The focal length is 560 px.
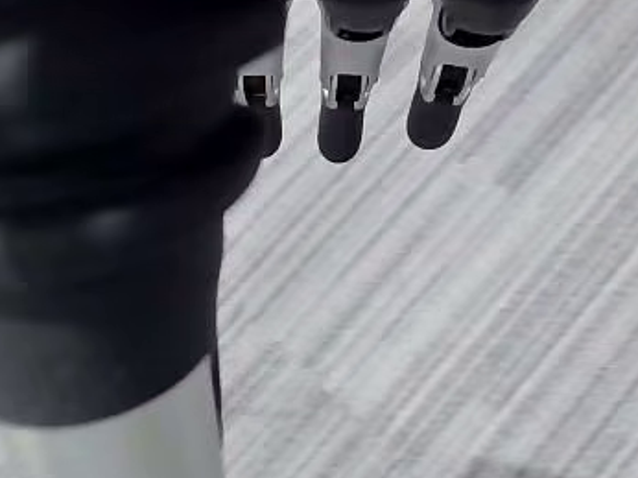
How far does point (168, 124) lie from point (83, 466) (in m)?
0.10

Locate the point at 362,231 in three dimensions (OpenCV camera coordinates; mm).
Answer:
(45, -8, 612)

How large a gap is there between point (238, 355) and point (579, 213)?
14.24 inches

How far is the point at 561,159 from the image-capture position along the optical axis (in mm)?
580

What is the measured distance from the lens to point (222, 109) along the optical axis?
12.8 centimetres

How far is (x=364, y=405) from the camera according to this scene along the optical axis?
0.54 metres

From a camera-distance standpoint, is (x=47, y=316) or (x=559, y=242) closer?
(x=47, y=316)

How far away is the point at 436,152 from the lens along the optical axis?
0.62 m

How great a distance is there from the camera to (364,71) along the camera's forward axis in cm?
18.0

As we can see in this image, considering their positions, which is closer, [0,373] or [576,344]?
[0,373]

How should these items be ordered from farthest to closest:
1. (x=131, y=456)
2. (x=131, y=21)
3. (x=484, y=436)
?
1. (x=484, y=436)
2. (x=131, y=456)
3. (x=131, y=21)

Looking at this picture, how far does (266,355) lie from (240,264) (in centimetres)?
11.1

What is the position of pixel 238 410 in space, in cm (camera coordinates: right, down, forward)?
(-8.3, 17.5, 57.2)

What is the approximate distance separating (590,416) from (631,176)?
0.729 feet

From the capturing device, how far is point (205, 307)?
0.16 meters

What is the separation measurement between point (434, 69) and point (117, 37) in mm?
114

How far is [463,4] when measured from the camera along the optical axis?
0.458 feet

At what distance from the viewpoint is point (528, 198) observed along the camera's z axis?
573 millimetres

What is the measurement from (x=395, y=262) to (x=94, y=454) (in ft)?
1.51

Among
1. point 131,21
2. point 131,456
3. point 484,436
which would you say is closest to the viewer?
point 131,21

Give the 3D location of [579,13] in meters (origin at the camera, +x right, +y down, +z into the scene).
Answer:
(0.282, -0.247, 0.641)

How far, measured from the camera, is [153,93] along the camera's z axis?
114 mm

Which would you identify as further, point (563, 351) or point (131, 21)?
point (563, 351)
